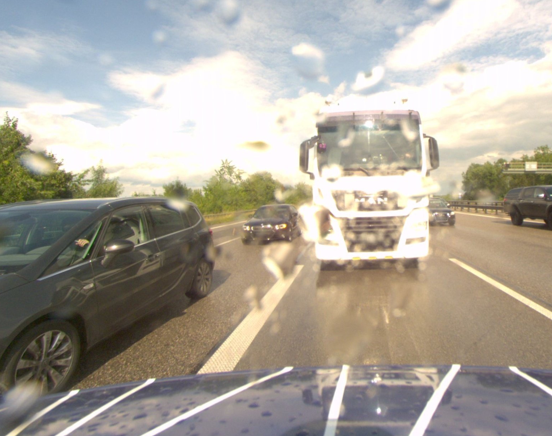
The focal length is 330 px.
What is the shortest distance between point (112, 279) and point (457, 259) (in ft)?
24.1

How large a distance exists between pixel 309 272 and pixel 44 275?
17.0ft

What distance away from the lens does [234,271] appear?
8256 millimetres

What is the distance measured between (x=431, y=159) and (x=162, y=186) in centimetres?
2909

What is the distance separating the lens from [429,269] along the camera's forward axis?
6.76 metres

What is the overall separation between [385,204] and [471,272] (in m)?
2.40

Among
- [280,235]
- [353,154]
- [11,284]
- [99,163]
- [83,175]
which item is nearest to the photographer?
[11,284]

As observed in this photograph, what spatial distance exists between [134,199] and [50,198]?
7.03 meters

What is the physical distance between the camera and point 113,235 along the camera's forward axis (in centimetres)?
618

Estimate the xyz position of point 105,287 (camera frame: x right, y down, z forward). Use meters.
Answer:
(-1.56, 0.65, 3.59)

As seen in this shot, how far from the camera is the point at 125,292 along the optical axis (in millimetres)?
3900

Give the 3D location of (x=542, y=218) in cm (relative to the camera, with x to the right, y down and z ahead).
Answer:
(1090, 4, 1134)

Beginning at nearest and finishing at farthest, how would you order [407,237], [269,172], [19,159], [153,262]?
[153,262] → [407,237] → [19,159] → [269,172]

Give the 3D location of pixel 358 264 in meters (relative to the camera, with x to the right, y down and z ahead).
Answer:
(1.73, 0.95, 6.54)

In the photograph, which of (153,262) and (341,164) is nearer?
(153,262)

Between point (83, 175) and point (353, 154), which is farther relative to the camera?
point (83, 175)

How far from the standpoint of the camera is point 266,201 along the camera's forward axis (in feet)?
203

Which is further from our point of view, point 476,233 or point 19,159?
point 19,159

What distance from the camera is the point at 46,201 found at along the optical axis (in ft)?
56.9

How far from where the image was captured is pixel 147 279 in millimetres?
4236

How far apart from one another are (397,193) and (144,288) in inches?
196

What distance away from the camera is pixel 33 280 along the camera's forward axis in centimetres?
314

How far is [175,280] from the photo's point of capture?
4808mm
